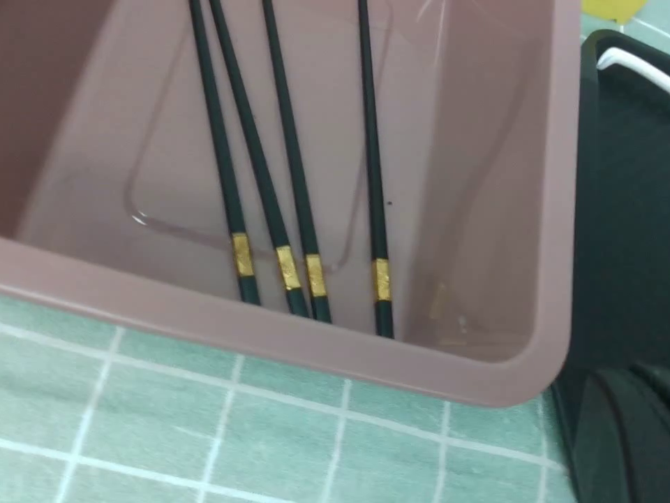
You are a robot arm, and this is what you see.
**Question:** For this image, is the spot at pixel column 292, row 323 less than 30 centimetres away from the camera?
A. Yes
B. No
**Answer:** A

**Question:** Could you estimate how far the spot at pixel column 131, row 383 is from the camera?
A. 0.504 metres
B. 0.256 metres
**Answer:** B

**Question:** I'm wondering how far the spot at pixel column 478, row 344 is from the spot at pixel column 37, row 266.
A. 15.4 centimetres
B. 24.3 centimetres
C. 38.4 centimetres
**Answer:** A

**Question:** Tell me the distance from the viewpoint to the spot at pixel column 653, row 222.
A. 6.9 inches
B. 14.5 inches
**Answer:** B

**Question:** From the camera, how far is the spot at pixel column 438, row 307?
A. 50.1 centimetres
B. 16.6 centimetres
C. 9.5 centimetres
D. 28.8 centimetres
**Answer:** D

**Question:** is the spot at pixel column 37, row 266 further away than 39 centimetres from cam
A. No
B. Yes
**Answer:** A

